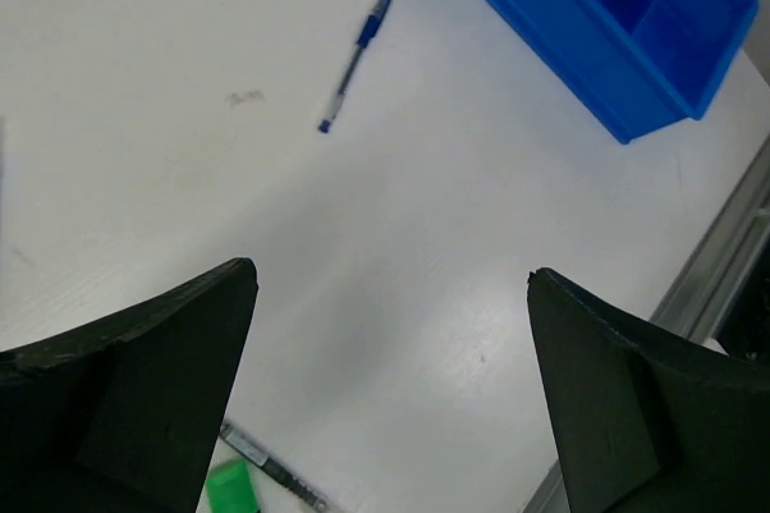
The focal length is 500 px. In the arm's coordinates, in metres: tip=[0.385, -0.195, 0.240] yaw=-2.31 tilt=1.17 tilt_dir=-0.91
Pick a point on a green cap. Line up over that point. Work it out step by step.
Green cap: pixel (232, 489)
Going straight down, the gripper lands at: (279, 317)
Error right in the picture ≈ -0.023 m
Error up in the picture ≈ -0.107 m
Picture right, in the arm's axes = (cos(yaw), sin(yaw)) = (cos(-2.31), sin(-2.31)) = (-0.674, -0.739)
Picture up, in the arm's axes = (-sin(yaw), cos(yaw)) = (0.739, -0.674)
Move = error right × picture right + error up × picture up = -0.023 × (-0.674, -0.739) + (-0.107) × (0.739, -0.674) = (-0.064, 0.089) m
New position = tip + move = (0.385, -0.195) + (-0.064, 0.089) = (0.321, -0.106) m
Distance to move = √((-0.064)² + 0.089²) = 0.110 m
Lined up before moving (within 0.02 m)? 0.110 ≥ 0.02, so no
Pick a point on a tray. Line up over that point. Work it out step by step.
Tray: pixel (576, 22)
Going straight down, the gripper lands at: (279, 317)
Error right in the picture ≈ 0.228 m
Error up in the picture ≈ 0.259 m
Picture right, in the arm's axes = (cos(yaw), sin(yaw)) = (cos(-2.31), sin(-2.31)) = (-0.674, -0.739)
Picture up, in the arm's axes = (-sin(yaw), cos(yaw)) = (0.739, -0.674)
Move = error right × picture right + error up × picture up = 0.228 × (-0.674, -0.739) + 0.259 × (0.739, -0.674) = (0.038, -0.343) m
New position = tip + move = (0.385, -0.195) + (0.038, -0.343) = (0.423, -0.538) m
Distance to move = √(0.038² + (-0.343)²) = 0.345 m
Lined up before moving (within 0.02 m)? 0.345 ≥ 0.02, so no
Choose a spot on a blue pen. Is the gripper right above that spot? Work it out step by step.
Blue pen: pixel (356, 58)
Going straight down, the gripper lands at: (279, 317)
Error right in the picture ≈ 0.044 m
Error up in the picture ≈ 0.210 m
Picture right, in the arm's axes = (cos(yaw), sin(yaw)) = (cos(-2.31), sin(-2.31)) = (-0.674, -0.739)
Picture up, in the arm's axes = (-sin(yaw), cos(yaw)) = (0.739, -0.674)
Move = error right × picture right + error up × picture up = 0.044 × (-0.674, -0.739) + 0.210 × (0.739, -0.674) = (0.126, -0.174) m
New position = tip + move = (0.385, -0.195) + (0.126, -0.174) = (0.511, -0.369) m
Distance to move = √(0.126² + (-0.174)²) = 0.215 m
Lined up (within 0.02 m)? 0.215 ≥ 0.02, so no
